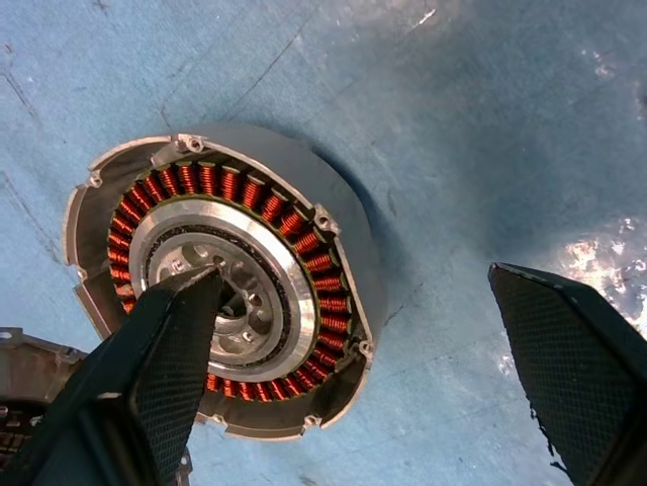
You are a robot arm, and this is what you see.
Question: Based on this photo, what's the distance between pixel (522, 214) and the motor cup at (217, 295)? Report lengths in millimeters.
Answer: Around 79 mm.

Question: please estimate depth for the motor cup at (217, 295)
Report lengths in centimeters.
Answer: Around 10.0 cm.

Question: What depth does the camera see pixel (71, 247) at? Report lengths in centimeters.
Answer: Around 11.7 cm.

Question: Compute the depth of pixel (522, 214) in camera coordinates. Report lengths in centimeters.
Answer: Around 10.2 cm.

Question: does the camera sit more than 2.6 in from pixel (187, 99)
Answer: Yes.

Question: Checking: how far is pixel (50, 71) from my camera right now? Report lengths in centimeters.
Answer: Around 14.2 cm.

